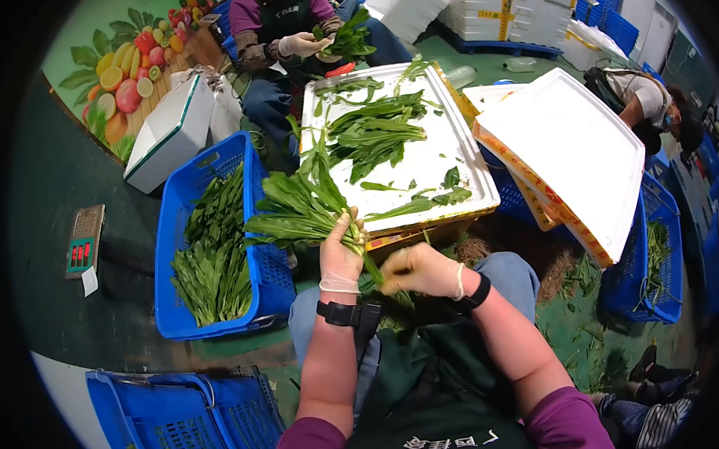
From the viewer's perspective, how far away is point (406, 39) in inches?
49.78

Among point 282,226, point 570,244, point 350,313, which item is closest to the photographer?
point 350,313

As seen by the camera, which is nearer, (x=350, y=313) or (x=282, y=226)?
(x=350, y=313)

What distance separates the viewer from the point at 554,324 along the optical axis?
1.978 ft

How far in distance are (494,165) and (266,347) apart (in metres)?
0.995

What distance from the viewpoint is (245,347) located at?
80.2 cm

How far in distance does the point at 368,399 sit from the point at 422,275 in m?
0.268

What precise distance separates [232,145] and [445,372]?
0.911 metres

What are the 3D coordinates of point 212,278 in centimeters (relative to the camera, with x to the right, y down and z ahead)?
(-42.1, 15.3, 58.3)

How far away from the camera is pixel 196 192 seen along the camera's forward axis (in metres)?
0.777

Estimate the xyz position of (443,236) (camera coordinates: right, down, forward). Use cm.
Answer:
(25.5, 3.7, 70.2)

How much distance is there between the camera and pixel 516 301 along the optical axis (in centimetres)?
31.7

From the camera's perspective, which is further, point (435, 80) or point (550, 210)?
point (435, 80)

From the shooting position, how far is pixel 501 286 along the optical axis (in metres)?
0.338

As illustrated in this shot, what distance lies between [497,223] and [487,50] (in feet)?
4.932

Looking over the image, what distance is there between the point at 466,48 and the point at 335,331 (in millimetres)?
1802

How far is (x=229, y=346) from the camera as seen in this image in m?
0.808

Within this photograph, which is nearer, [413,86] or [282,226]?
[282,226]

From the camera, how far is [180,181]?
2.283ft

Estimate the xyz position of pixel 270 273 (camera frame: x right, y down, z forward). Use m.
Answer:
(-0.233, 0.127, 0.588)

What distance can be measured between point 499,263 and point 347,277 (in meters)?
0.260

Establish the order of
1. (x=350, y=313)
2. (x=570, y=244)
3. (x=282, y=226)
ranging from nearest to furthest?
(x=350, y=313)
(x=282, y=226)
(x=570, y=244)

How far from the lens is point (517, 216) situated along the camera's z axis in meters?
0.658
